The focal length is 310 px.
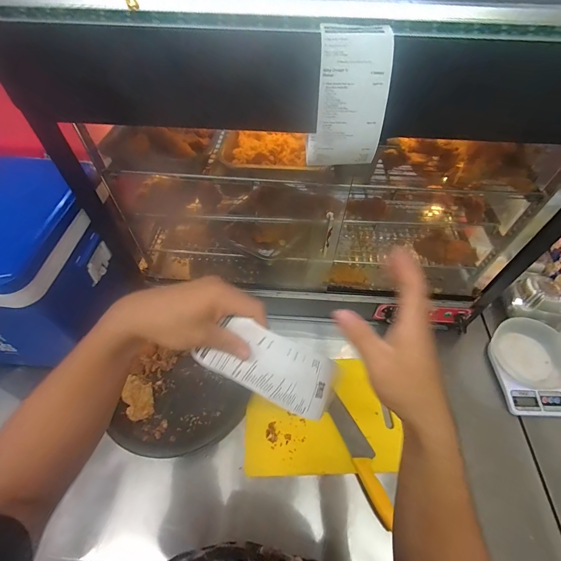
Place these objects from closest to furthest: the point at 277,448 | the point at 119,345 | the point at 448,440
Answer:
the point at 448,440 → the point at 119,345 → the point at 277,448

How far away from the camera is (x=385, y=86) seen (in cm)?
34.3

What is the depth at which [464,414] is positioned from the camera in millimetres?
797

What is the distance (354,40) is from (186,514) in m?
0.966

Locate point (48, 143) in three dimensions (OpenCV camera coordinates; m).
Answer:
(-0.369, -0.217, 0.486)

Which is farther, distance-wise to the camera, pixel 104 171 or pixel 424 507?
pixel 104 171

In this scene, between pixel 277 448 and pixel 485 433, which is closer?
pixel 277 448

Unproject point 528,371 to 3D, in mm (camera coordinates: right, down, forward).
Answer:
(594, 218, 731)

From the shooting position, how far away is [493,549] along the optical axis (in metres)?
0.648

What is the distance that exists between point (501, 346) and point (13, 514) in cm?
93.2

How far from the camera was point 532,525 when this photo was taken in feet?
2.011

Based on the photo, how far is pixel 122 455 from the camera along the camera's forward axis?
2.116 ft

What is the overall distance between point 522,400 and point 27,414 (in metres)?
0.918

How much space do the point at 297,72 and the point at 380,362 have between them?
14.18 inches

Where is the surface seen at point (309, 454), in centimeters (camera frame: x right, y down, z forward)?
(6.0, 36.6, 64.5)

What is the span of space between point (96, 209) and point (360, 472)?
0.739 m

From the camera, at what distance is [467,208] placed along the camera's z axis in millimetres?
683

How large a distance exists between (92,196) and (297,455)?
2.175 feet

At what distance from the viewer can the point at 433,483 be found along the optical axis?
272 millimetres

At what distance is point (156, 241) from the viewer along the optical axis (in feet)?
2.617

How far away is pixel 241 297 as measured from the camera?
31.5 cm

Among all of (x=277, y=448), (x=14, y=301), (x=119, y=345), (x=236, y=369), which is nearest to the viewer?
(x=119, y=345)

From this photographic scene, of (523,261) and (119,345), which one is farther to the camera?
(523,261)
